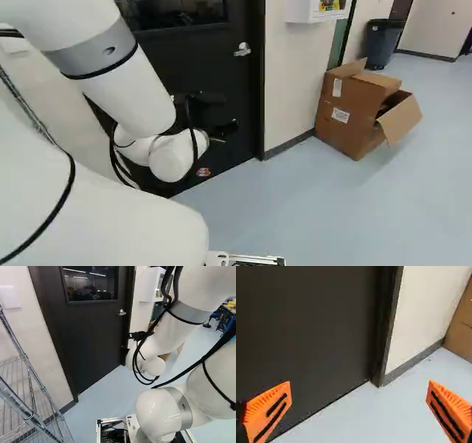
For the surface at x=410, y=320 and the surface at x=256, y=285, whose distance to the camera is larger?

The surface at x=410, y=320 is further.

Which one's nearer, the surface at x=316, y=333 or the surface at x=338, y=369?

The surface at x=316, y=333 is closer to the camera.

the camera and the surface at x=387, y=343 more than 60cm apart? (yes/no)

yes

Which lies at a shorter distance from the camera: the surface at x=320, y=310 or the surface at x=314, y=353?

The surface at x=320, y=310 is nearer the lens.

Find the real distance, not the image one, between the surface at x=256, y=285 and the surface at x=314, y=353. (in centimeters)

That's roughly 37.7cm.

